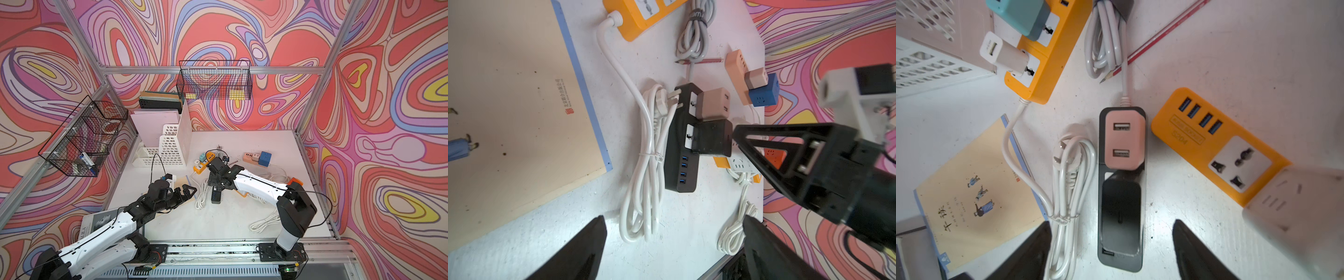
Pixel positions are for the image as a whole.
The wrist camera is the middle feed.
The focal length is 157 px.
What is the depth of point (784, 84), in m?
0.687
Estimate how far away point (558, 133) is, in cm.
14.3
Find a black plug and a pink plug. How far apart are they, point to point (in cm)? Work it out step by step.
Black plug: at (712, 138), depth ≈ 22.4 cm
Pink plug: at (713, 104), depth ≈ 23.5 cm
Offset across the image ≈ 4.8 cm
Depth offset = 23.5 - 22.4 = 1.1 cm
Distance = √(offset across the image² + depth offset²) = √(4.8² + 1.1²) = 4.9 cm
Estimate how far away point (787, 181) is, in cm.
14.4
